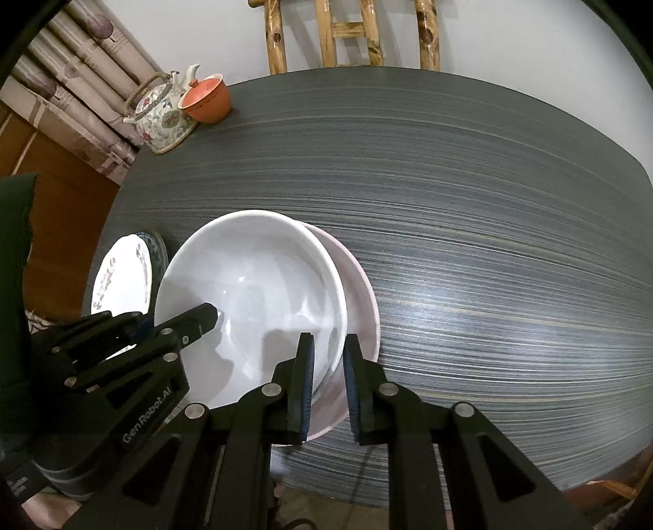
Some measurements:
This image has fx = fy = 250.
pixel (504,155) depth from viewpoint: 8.7 in.
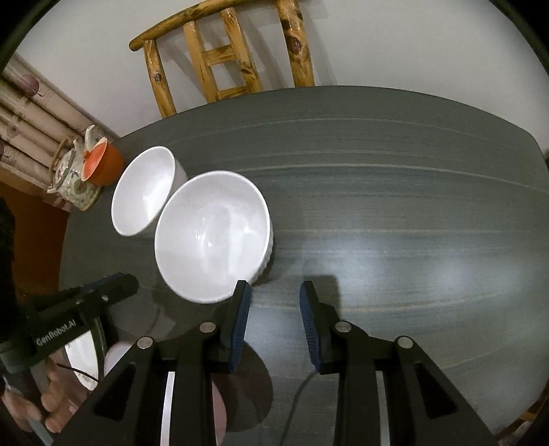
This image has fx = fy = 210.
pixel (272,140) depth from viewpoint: 9.8 in.
